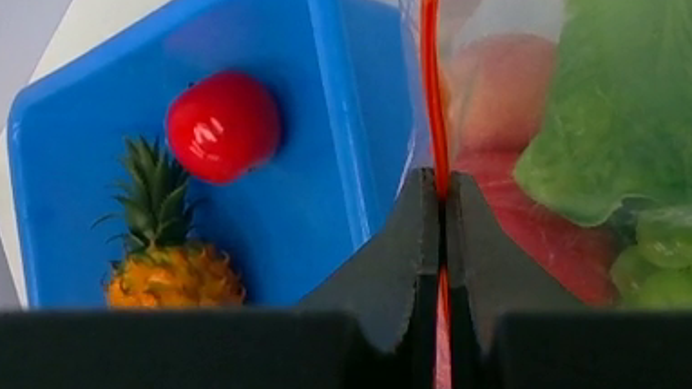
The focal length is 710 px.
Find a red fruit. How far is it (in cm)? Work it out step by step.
Pixel: (223, 129)
Edges: (178, 157), (270, 96)
Apparent size = √((270 − 178)² + (157 − 96)²) = 110 px
Physical size ≈ 7.7 cm
Depth = focal length × physical size ÷ apparent size = 710 × 7.7 ÷ 110 = 49.7 cm
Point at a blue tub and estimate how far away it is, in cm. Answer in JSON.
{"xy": [272, 17], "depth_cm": 43.8}
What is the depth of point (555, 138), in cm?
20.0
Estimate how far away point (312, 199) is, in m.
0.532
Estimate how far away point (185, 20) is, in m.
0.421
